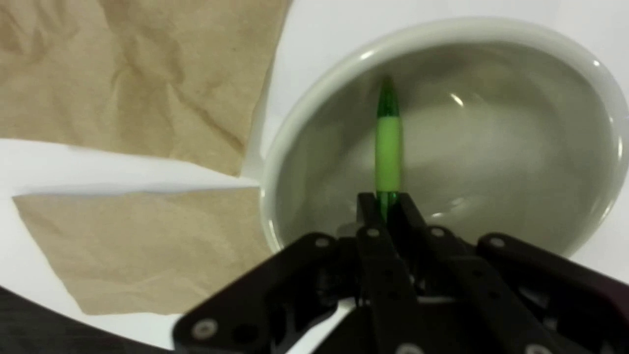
**Tell me the width of the pen at x=388, y=152 in the real world. (Unit: cm) Use a full sentence.**
The span of the pen at x=388, y=152 from edge to edge is 1.2 centimeters.

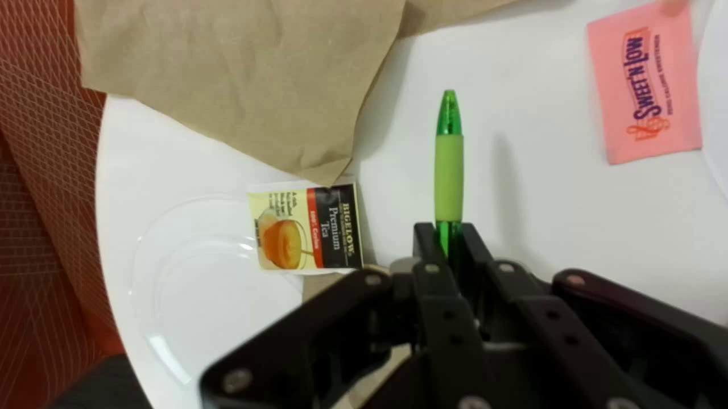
**Tell me the width of the green pen at x=449, y=175 in the real world. (Unit: cm) Use a full sentence.**
The span of the green pen at x=449, y=175 from edge to edge is 1.1 centimeters.

